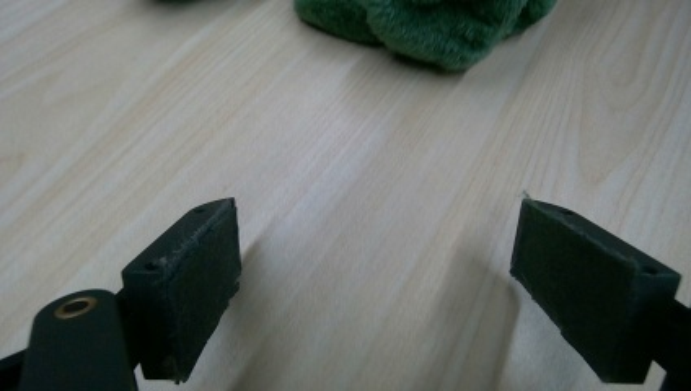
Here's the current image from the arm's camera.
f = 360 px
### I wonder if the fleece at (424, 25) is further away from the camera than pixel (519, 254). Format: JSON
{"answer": true}

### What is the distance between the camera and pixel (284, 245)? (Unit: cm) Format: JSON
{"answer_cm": 10.9}

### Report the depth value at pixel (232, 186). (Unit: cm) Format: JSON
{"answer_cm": 11.7}

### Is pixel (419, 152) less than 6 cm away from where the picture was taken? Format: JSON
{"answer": false}

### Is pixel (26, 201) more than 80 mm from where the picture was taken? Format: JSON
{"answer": true}

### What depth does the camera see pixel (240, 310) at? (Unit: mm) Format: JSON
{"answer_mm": 100}

